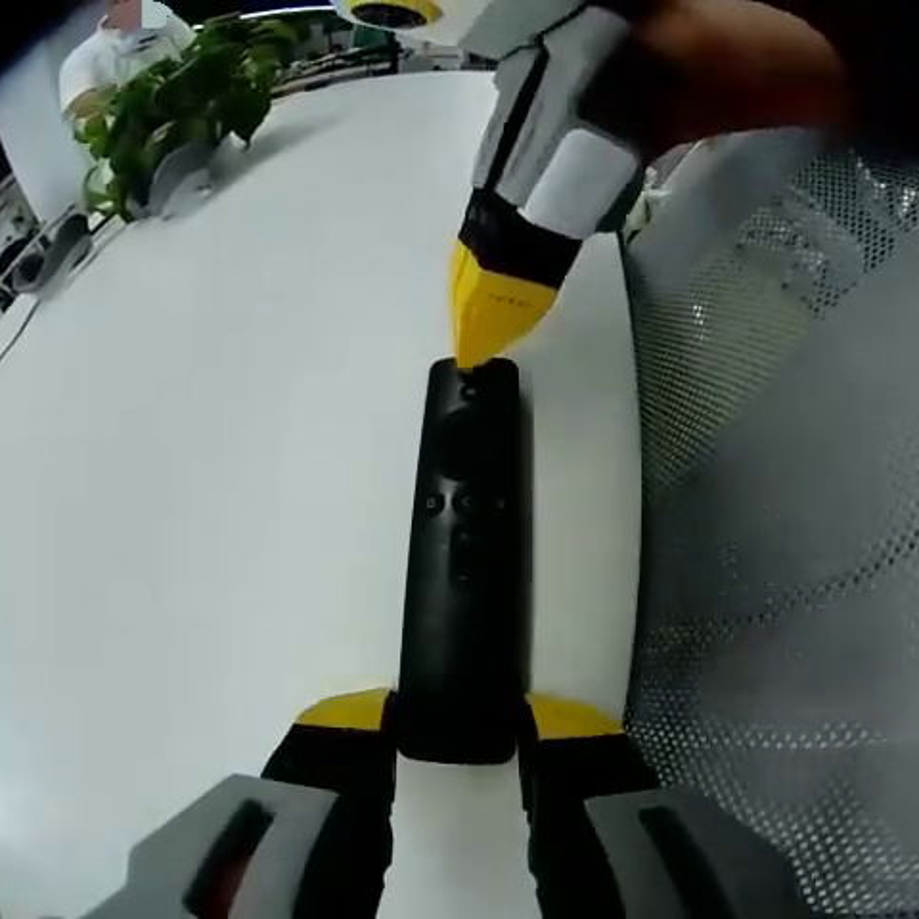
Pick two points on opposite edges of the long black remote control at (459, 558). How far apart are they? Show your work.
Actual size ~ 4.2 cm
Endpoints: (409, 552), (530, 568)
Apparent size = sqrt((530 - 409)**2 + (568 - 552)**2) = 122 px
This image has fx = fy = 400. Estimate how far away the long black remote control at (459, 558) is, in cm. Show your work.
Depth = focal length * actual size / apparent size = 400 * 4.2 / 122 = 13.8 cm
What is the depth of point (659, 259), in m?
0.177
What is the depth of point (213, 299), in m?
0.214
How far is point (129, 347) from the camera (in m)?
0.204
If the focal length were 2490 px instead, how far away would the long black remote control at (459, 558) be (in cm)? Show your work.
Depth = focal length * actual size / apparent size = 2490 * 4.2 / 122 = 85.7 cm
